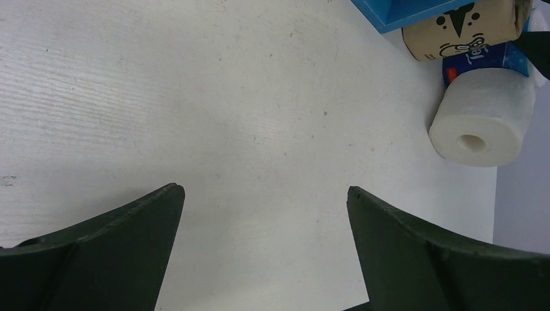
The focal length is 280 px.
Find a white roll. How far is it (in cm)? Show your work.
Pixel: (478, 129)
Edge pixels: (466, 164), (498, 69)
Apparent size = √((498 - 466)² + (164 - 69)²) = 100 px
True size ≈ 14.3 cm
Depth = focal length · true size / apparent size = 280 · 14.3 / 100 = 40.0 cm
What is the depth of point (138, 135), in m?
0.192
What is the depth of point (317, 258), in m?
0.299
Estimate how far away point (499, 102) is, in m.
0.364
